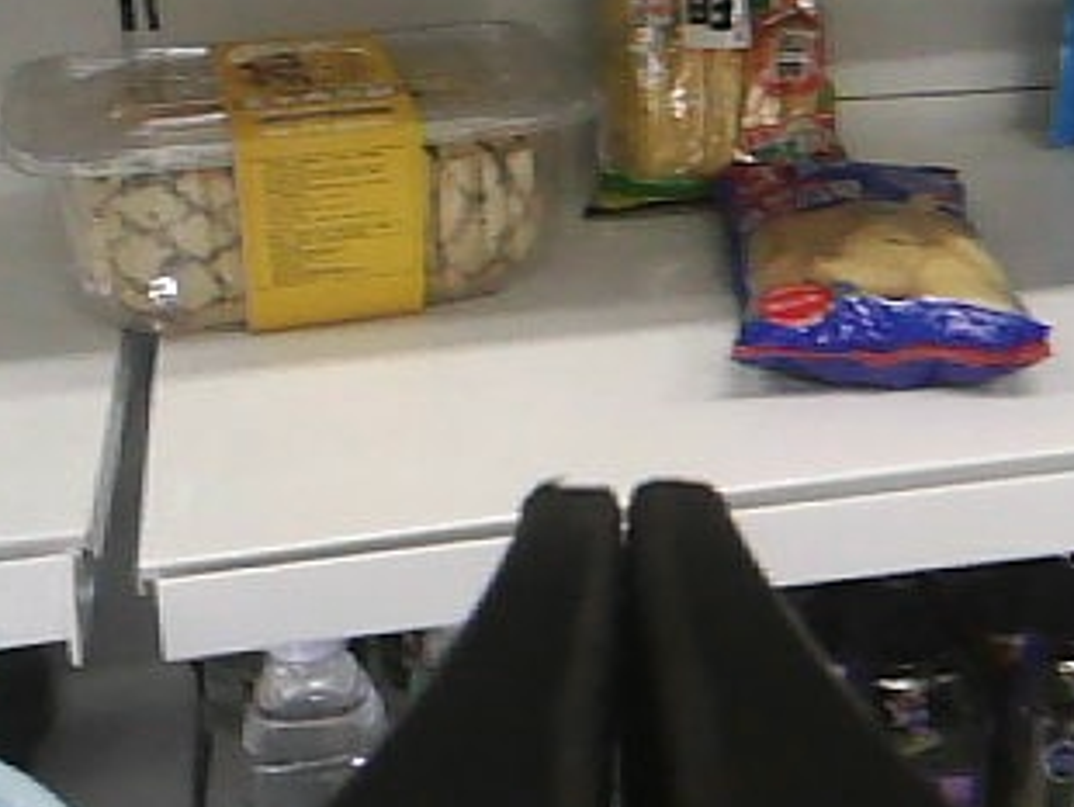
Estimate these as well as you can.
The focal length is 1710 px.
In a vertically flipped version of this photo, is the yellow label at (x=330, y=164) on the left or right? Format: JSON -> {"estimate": "left"}
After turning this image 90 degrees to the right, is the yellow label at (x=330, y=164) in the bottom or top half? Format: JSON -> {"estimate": "top"}
